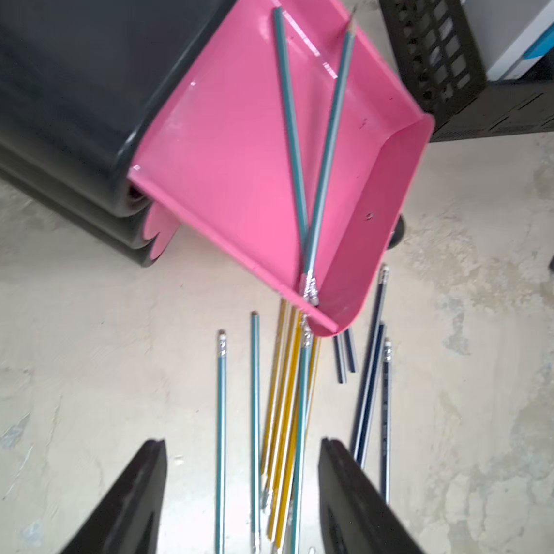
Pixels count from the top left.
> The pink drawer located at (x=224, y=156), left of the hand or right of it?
Easy: left.
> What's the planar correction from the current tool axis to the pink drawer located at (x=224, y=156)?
It's 1 centimeter to the left and 6 centimeters up in the gripper's frame.
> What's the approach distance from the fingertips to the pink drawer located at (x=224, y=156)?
Looks like 14 centimeters.
